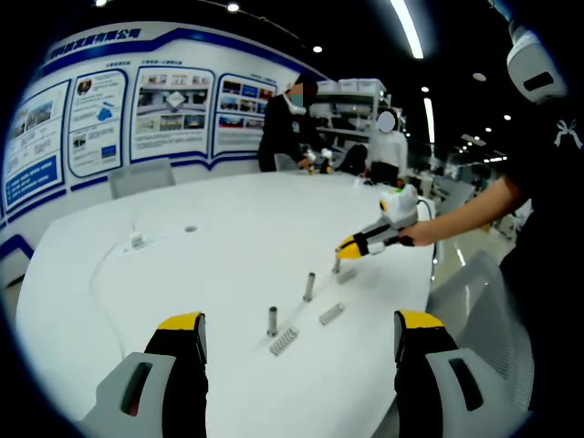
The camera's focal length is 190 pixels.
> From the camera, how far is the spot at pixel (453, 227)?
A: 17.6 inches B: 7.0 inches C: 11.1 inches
C: 11.1 inches
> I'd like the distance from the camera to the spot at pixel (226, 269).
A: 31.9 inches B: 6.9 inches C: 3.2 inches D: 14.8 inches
D: 14.8 inches
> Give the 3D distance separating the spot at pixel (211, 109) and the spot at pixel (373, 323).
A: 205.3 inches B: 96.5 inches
B: 96.5 inches
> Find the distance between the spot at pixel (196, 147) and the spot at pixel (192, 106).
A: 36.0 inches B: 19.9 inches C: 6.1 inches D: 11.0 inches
B: 19.9 inches
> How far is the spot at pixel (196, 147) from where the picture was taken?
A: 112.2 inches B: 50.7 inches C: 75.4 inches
C: 75.4 inches
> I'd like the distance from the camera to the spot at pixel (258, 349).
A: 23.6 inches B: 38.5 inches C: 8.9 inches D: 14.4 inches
C: 8.9 inches
